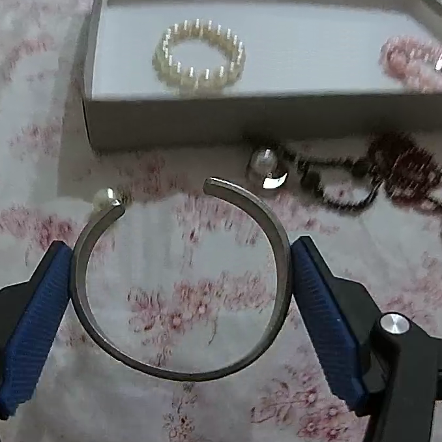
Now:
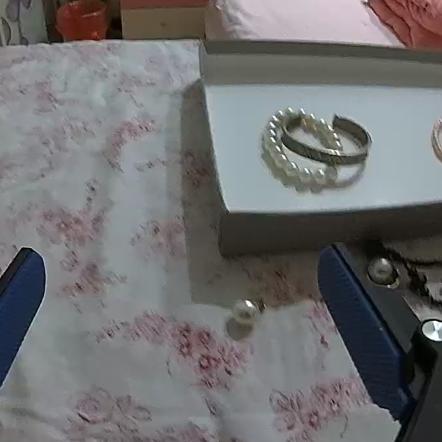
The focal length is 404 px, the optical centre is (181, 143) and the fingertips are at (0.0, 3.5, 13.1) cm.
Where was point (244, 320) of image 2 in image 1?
[103, 209]
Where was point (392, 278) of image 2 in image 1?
[277, 173]
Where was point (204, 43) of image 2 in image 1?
out of view
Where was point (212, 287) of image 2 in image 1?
[81, 183]
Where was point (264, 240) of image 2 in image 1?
[134, 132]
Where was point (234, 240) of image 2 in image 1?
[102, 133]
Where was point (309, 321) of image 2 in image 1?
[179, 214]
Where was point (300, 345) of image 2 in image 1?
[166, 239]
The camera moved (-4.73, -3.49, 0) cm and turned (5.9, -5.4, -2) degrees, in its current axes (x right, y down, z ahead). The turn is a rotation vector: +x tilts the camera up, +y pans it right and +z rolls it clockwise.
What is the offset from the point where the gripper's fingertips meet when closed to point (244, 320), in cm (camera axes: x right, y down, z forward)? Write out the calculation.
Same point in image 1: (103, 209)
Lens distortion: significant, but it mostly cancels in the depth
With the camera's turn undone = (103, 209) rotated by (-5.9, 5.4, 2) degrees = (138, 249)
Parallax in x = 138 - 244 = -106 px
Pixels from centre = 138 - 181 = -43 px
Depth = (focal length * move right - pixels from centre * move ahead) / parallax = (404 * (-4.73) - (-43) * 0) / (-106) = (-1910.92 - 0) / (-106) = -1910.92 / (-106) = 18.0 cm
Right of the camera ~ 3.0 cm
Down from the camera ~ 8.5 cm
Offset = (right, down, depth) - fingertips = (3.0, 8.5, 18.0) - (0.0, 3.5, 13.1) = (3.0, 5.0, 4.9) cm
Between the fingers? no
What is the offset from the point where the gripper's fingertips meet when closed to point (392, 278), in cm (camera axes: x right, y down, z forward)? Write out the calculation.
Same point in image 1: (277, 173)
Lens distortion: too large to triangulate
Depth by eye ~ 18.4 cm
Right of the camera ~ 11.2 cm
Down from the camera ~ 7.2 cm
Offset = (right, down, depth) - fingertips = (11.2, 7.2, 18.4) - (0.0, 3.5, 13.1) = (11.2, 3.7, 5.3) cm
Between the fingers? no
